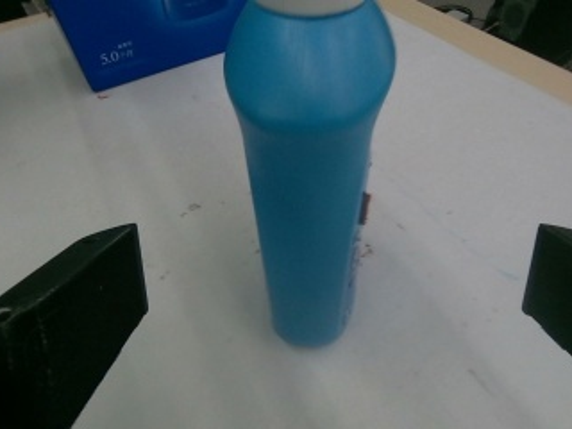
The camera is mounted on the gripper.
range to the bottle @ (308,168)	11.5 centimeters
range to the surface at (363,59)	10.1 centimeters
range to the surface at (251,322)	23.0 centimeters
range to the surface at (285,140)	10.7 centimeters
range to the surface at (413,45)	43.6 centimeters
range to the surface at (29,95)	39.7 centimeters
